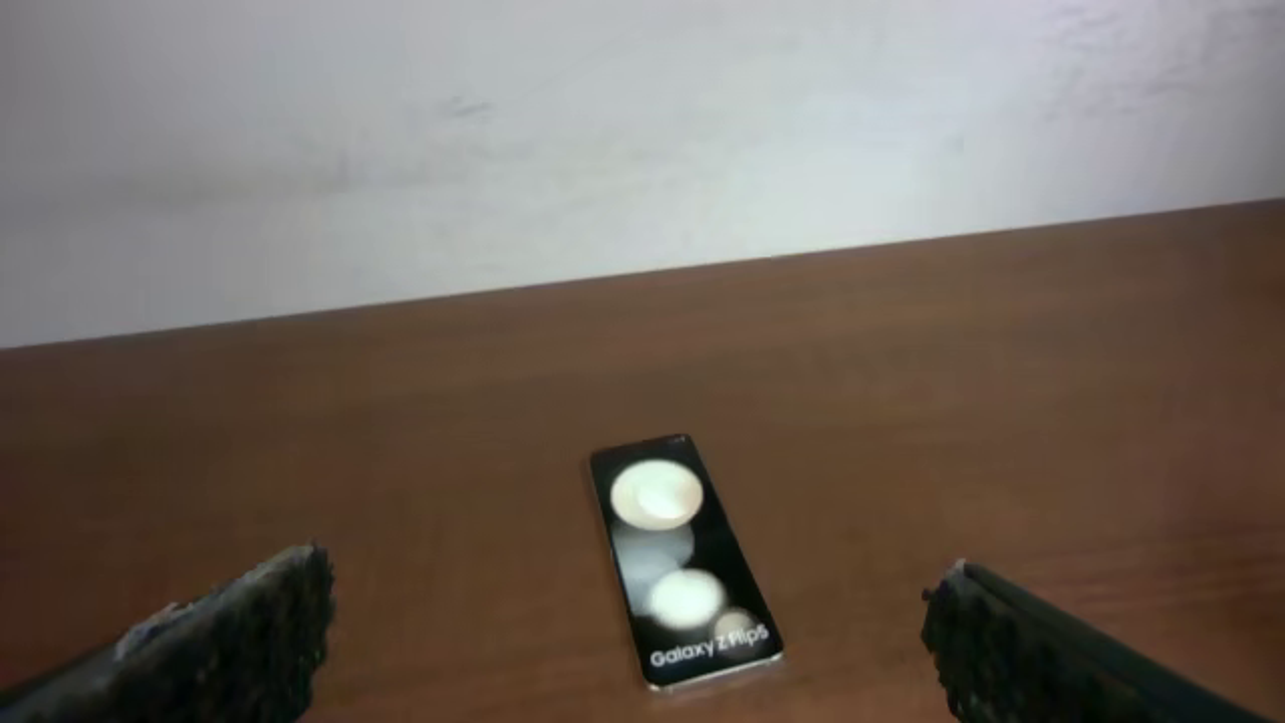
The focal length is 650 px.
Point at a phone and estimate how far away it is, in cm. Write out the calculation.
Position in the image: (703, 623)
Edges: (618, 573), (737, 543)
Apparent size = √((737 - 618)² + (573 - 543)²) = 123 px
Real size ≈ 6.8 cm
Distance = focal length · real size / apparent size = 650 · 6.8 / 123 = 35.9 cm
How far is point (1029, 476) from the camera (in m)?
0.40
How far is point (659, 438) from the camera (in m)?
0.44
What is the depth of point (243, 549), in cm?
38.9
